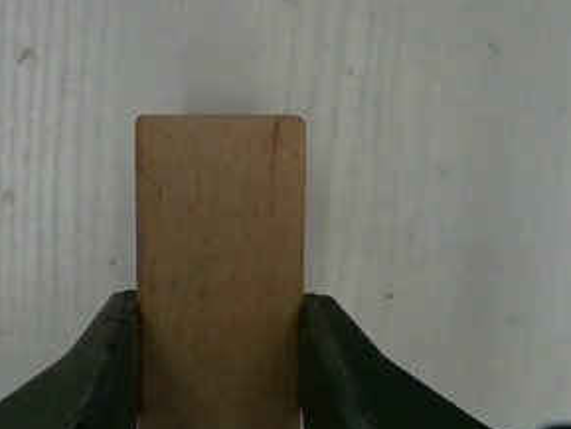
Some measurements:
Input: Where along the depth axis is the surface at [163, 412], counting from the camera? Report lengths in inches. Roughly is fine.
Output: Approximately 5 inches.
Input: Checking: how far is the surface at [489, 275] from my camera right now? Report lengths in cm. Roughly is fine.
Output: Approximately 19 centimetres.
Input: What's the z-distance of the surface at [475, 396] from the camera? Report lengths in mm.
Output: Approximately 192 millimetres.
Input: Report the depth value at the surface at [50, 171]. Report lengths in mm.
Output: Approximately 171 millimetres.
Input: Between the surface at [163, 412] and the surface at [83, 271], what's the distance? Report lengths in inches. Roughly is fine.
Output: Approximately 2 inches.
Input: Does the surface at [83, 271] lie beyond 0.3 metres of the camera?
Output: No.
